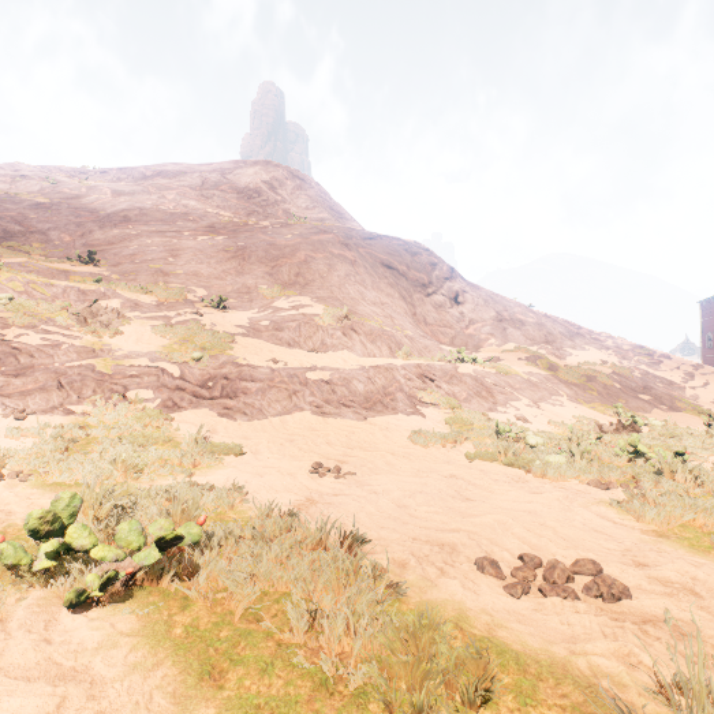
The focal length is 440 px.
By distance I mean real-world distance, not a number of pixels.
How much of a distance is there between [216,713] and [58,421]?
700cm

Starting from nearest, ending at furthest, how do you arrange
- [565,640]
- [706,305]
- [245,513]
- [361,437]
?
[565,640], [245,513], [361,437], [706,305]

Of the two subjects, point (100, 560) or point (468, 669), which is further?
point (100, 560)

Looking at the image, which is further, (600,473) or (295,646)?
(600,473)

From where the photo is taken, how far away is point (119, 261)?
17.9 meters

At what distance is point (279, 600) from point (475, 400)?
32.5 feet

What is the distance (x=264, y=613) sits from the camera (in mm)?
2411

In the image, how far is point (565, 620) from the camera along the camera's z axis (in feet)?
7.92

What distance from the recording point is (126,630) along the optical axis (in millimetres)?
2228

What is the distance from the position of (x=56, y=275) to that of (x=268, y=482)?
13.4 meters

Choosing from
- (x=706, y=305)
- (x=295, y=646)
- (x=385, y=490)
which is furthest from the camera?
(x=706, y=305)

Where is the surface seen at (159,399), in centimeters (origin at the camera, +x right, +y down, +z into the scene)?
(-372, 78, 838)

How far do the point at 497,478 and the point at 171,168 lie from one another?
41410 mm

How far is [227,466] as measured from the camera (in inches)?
225

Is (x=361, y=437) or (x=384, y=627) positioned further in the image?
(x=361, y=437)

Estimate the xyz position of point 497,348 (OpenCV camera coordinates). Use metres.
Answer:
(7.13, -0.45, 21.90)

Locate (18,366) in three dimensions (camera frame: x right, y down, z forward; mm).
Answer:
(-6279, 160, 8289)

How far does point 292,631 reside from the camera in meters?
2.24

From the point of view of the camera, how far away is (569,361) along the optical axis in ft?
72.8

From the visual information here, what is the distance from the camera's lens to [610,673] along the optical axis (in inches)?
77.8

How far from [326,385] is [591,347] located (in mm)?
21491

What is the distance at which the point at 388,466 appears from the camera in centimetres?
633

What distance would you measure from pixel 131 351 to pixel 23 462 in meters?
4.62
